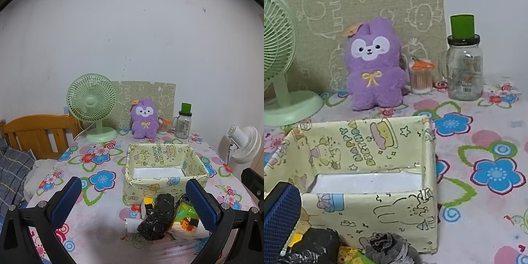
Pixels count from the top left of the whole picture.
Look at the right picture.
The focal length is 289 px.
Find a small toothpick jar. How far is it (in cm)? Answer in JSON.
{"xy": [420, 78], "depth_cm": 68.3}
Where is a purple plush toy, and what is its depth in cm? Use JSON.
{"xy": [374, 65], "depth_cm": 63.1}
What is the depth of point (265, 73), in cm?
53.8
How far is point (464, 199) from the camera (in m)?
0.36
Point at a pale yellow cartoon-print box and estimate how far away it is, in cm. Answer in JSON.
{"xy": [370, 203], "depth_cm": 25.1}
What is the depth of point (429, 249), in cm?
28.3
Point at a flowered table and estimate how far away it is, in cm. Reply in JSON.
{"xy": [496, 175], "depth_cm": 40.1}
